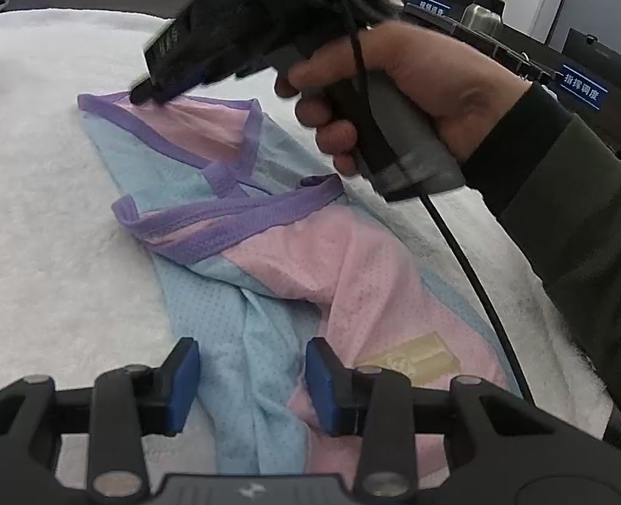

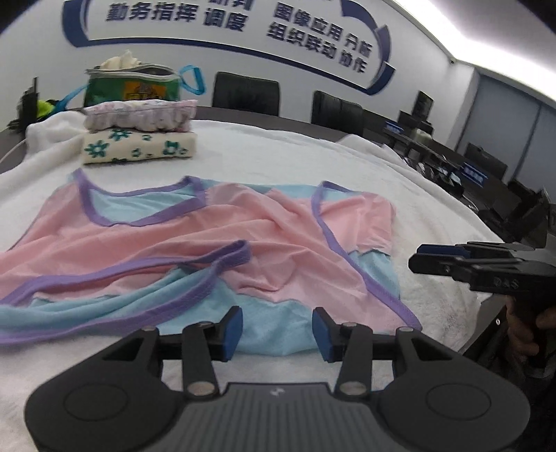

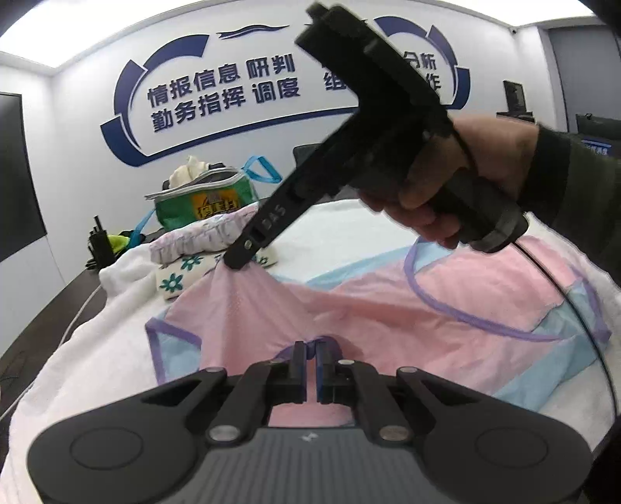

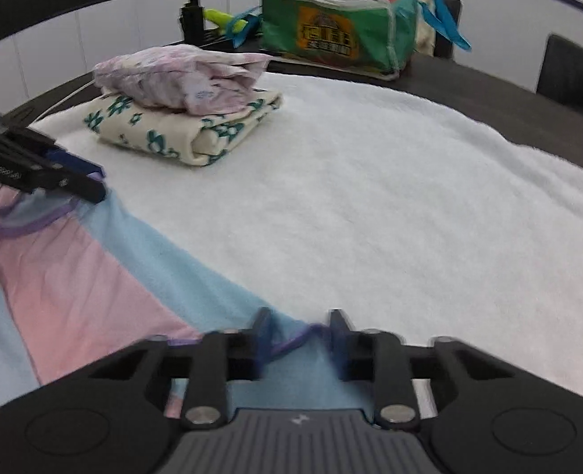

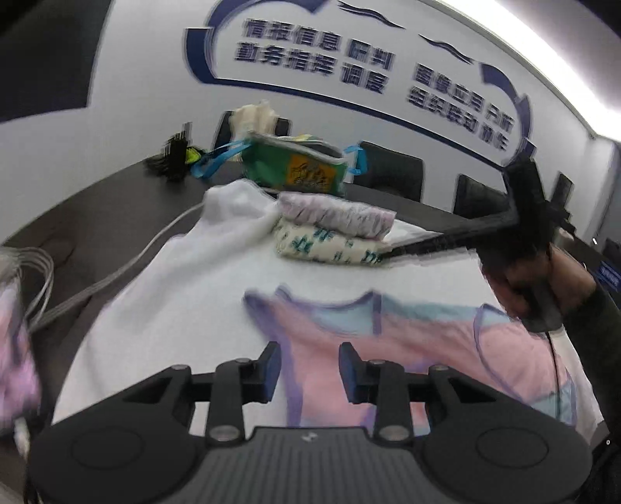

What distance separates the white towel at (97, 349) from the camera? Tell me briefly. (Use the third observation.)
About 30.6 centimetres.
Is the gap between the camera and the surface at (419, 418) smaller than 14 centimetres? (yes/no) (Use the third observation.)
yes
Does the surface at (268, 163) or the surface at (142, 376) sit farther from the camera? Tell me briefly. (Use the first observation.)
The farther one is the surface at (268, 163).
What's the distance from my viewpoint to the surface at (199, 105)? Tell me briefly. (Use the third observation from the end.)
214.1 centimetres or so.
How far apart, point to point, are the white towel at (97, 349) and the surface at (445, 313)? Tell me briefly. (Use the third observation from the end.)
I'd say 42.4 centimetres.
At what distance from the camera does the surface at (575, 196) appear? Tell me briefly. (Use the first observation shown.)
20.2 centimetres from the camera.
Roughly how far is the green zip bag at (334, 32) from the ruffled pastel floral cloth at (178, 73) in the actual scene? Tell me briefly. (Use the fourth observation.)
36.6 centimetres or so.
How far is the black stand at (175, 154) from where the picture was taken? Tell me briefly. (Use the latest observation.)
Roughly 65.7 centimetres from the viewpoint.
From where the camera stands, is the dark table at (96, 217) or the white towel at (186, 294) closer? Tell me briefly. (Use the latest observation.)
The nearer one is the white towel.
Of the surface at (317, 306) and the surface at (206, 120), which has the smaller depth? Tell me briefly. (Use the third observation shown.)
The surface at (317, 306) is closer to the camera.
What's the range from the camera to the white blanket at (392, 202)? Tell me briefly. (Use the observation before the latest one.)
Close to 24.3 centimetres.
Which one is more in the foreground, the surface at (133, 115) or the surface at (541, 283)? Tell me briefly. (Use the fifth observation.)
The surface at (541, 283) is nearer.
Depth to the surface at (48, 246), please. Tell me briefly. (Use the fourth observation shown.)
Its depth is about 20.9 centimetres.
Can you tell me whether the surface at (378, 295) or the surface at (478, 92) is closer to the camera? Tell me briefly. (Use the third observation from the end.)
The surface at (378, 295) is closer to the camera.
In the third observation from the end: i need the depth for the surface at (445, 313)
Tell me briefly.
The camera is 24.1 centimetres from the surface at (445, 313).
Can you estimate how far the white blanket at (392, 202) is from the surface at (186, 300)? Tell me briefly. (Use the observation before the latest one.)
That's roughly 16.1 centimetres.
